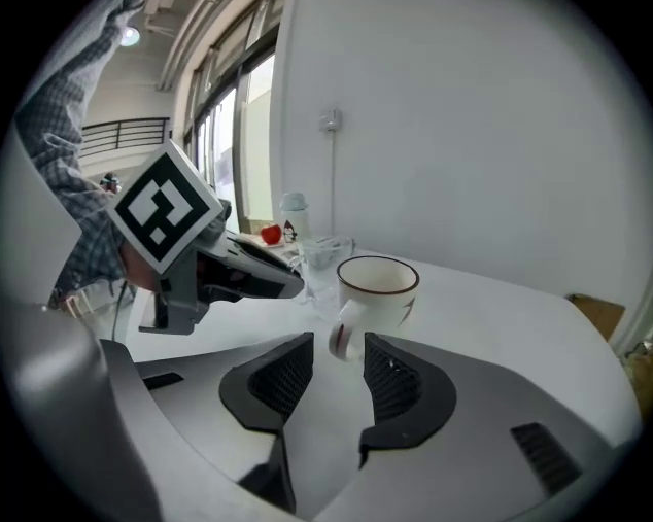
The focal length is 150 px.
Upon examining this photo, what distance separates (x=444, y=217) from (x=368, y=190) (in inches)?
11.10

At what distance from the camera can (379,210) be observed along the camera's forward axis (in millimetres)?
536

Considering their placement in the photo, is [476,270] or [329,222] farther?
[329,222]

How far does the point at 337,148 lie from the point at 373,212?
0.298 metres

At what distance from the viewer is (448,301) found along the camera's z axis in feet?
0.803

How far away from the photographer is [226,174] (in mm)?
1567

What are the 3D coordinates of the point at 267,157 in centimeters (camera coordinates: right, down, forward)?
(-52.2, -90.3, 116.5)

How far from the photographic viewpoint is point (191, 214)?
8.3 centimetres

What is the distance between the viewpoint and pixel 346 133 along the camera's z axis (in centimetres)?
49.5

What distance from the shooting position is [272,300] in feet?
0.936

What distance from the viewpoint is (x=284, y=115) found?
59.9cm

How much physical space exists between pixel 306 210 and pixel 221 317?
362 mm

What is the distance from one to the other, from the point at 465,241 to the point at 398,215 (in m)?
0.245

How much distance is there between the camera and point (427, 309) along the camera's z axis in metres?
0.234

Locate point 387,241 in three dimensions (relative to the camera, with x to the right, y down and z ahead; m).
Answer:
(0.229, -0.073, 0.555)

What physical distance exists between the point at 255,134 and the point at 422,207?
159.9 cm

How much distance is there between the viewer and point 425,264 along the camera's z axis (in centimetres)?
38.8

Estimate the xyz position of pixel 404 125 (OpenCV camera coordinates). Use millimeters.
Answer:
(255, -453, 382)

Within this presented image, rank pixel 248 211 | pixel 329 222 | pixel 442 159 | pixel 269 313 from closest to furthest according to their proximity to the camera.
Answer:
pixel 269 313 → pixel 442 159 → pixel 329 222 → pixel 248 211

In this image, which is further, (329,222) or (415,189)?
(329,222)

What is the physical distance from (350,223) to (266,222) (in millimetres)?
1091

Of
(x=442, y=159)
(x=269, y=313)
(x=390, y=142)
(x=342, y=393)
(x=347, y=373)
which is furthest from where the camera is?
(x=390, y=142)

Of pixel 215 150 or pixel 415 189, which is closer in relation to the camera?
pixel 415 189
